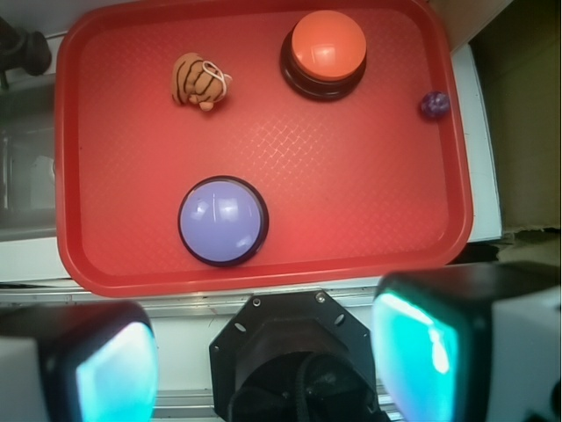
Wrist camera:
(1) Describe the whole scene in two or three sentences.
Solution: A red tray with raised edges holds an orange dome button, a lavender-blue dome button, a small striped orange-brown toy and a little purple ball. Dark gripper parts with glowing cyan surfaces reach in from the bottom of the view. A metal basin with a dark fitting is partly visible at the left.
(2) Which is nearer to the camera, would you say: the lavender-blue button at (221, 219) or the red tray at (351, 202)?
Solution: Closer: the lavender-blue button
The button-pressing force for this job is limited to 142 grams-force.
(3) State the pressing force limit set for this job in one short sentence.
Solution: The pressing force limit is 142 grams-force.
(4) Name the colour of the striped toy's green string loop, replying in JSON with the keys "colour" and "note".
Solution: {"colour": "white", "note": "The string loop on the striped toy is white, not green."}
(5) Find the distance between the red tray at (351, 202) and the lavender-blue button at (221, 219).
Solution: Estimated: 13.2 cm.
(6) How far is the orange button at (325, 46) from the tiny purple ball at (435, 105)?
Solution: Somewhere around 12.4 cm.
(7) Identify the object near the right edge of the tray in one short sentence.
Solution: It is a small, dark purple ball.
